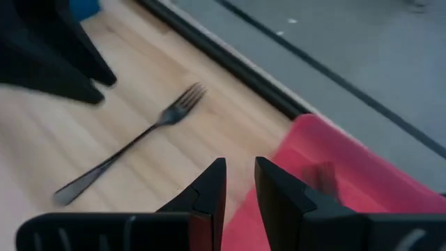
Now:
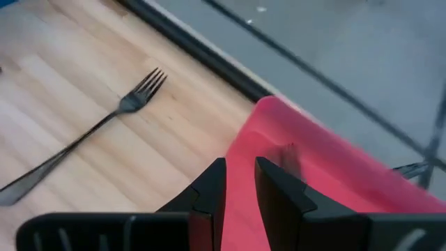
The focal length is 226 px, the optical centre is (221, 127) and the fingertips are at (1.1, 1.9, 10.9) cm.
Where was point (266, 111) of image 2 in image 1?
[303, 129]
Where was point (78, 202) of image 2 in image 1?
[121, 207]
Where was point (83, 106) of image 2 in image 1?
[128, 118]
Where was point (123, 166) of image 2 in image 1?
[162, 176]
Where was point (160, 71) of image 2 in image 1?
[199, 86]
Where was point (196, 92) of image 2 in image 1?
[233, 107]
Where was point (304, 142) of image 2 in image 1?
[342, 161]
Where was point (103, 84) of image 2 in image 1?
[146, 98]
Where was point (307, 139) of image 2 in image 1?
[346, 159]
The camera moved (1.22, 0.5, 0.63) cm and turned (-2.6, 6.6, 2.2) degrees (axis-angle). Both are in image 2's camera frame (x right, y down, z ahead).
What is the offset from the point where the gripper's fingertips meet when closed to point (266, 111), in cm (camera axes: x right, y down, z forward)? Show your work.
Match in image 1: (303, 129)
Lens distortion: small
Corrected for the turn = (303, 129) rotated by (2.6, -6.6, -2.2) degrees = (274, 116)
Disparity in x = 274 - 266 = 8 px, too small to triangulate
Estimated depth ≈ 26.2 cm
Right of the camera = (x - centre x) * depth / focal length = (266 - 221) * 26.2 / 226 = 5.2 cm
Down from the camera = (y - centre y) * depth / focal length = (111 - 127) * 26.2 / 226 = -1.9 cm
From the fingertips = (right, down, depth) - fingertips = (5.2, -1.9, 26.2) - (1.1, 1.9, 10.9) = (4.1, -3.8, 15.3) cm
Between the fingers? no
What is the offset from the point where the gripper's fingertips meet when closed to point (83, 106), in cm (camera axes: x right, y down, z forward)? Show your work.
Match in image 1: (128, 118)
Lens distortion: small, but the point shifts too little to triangulate reliably
Estimated depth ≈ 26.3 cm
Right of the camera ≈ -16.2 cm
Down from the camera ≈ -2.5 cm
From the fingertips = (right, down, depth) - fingertips = (-16.2, -2.5, 26.3) - (1.1, 1.9, 10.9) = (-17.3, -4.4, 15.4) cm
Between the fingers? no
